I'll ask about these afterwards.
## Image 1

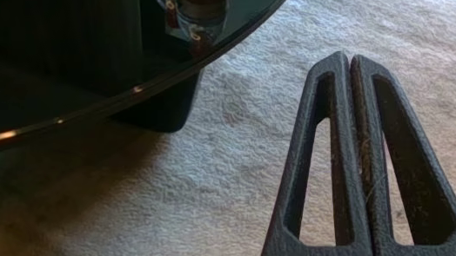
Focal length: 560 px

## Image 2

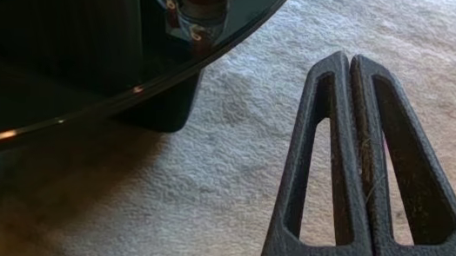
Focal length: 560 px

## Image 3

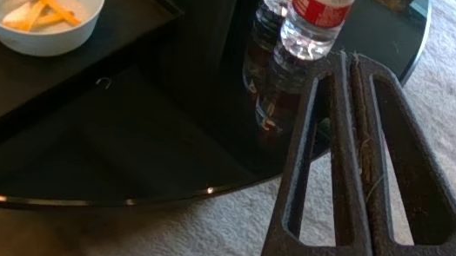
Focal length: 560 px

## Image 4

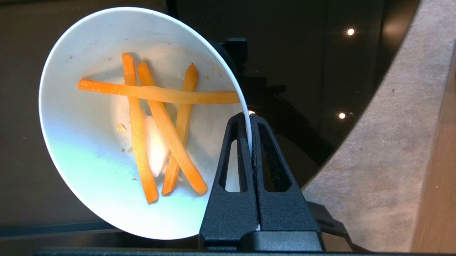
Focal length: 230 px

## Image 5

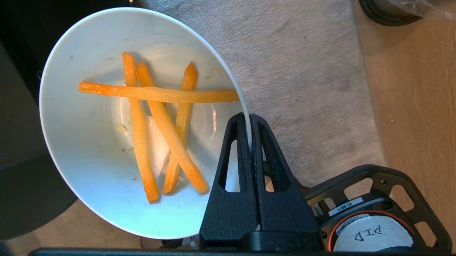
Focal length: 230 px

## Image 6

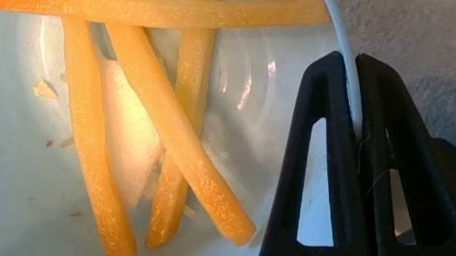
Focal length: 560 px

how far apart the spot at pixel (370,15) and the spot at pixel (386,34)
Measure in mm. about 35 mm
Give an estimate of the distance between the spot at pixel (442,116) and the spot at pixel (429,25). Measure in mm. about 131 mm
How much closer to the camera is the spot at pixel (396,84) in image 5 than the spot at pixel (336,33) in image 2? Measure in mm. 450 mm
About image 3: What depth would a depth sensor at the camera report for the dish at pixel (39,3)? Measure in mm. about 621 mm
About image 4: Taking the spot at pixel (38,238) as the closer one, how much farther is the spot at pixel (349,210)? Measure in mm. about 506 mm
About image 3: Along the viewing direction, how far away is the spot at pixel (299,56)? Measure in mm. about 661 mm
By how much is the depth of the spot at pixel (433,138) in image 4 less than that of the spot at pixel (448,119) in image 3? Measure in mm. 572 mm
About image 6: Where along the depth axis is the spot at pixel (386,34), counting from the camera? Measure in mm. about 738 mm
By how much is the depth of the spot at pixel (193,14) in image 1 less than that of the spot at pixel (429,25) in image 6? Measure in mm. 201 mm
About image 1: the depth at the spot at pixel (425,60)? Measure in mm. about 1105 mm
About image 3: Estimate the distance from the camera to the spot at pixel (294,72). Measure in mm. about 651 mm
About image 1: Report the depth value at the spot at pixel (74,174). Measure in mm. about 913 mm
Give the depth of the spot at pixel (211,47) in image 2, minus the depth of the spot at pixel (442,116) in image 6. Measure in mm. -259 mm
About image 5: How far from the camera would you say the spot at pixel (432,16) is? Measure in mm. about 616 mm
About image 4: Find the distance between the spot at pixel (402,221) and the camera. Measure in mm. about 795 mm
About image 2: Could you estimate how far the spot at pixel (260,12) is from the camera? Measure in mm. about 527 mm
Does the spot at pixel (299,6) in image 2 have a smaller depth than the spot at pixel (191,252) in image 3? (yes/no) no
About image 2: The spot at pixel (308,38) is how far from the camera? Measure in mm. about 1130 mm
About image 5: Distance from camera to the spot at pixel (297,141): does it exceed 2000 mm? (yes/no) no
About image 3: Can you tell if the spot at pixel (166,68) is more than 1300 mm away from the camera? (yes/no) no
